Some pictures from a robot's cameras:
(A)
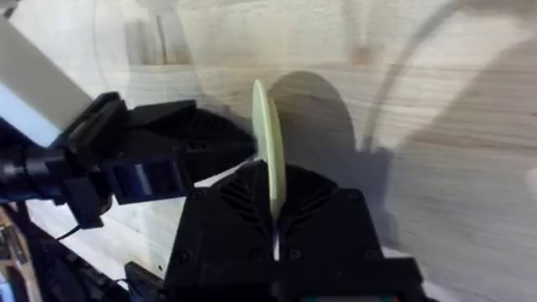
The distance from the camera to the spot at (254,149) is 24cm.
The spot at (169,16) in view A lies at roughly 29cm from the camera.
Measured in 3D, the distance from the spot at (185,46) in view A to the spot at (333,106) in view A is 15cm.
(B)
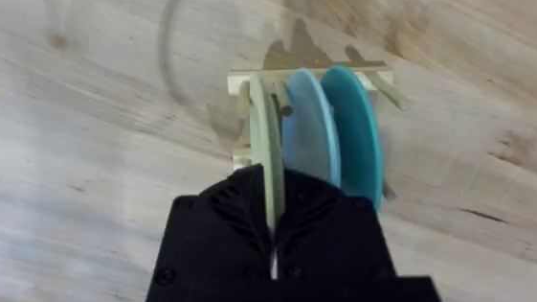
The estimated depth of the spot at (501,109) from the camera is 30cm.
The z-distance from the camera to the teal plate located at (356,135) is 20cm.
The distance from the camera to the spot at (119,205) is 33cm.
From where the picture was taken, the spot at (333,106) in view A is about 22cm away.
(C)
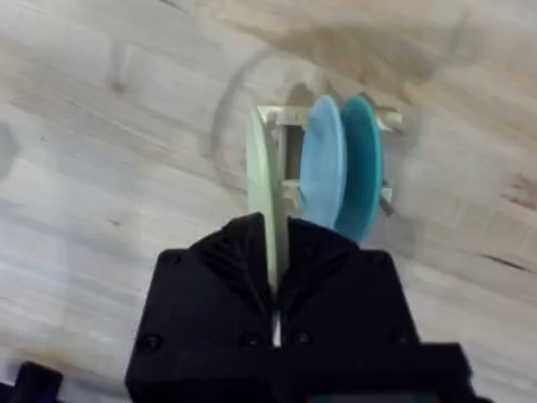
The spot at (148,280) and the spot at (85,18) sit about 25cm from each other.
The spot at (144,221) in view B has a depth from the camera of 34cm.
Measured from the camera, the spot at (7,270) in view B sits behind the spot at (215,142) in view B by 6cm.
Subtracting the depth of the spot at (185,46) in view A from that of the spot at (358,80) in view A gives -8cm.
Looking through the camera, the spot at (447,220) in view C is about 39cm away.
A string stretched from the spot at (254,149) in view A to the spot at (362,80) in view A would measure 9cm.
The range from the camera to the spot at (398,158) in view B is 31cm.
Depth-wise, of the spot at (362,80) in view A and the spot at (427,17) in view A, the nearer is the spot at (427,17) in view A.
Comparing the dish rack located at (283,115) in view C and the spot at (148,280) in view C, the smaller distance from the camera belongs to the dish rack located at (283,115) in view C.
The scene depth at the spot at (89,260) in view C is 42cm.
